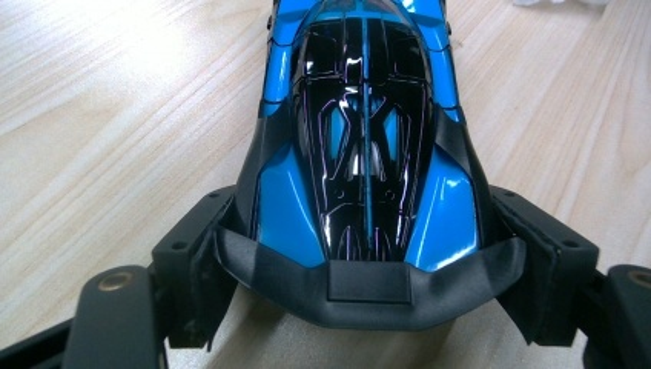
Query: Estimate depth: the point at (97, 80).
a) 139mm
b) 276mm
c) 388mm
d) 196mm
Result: a)
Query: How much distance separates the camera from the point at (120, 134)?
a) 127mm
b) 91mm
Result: a)
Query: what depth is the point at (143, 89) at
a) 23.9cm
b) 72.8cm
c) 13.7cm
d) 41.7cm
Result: c)
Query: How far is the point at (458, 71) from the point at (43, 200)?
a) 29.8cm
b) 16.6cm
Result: b)
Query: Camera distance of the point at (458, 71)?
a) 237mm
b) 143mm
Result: b)
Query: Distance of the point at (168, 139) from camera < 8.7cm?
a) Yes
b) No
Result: b)
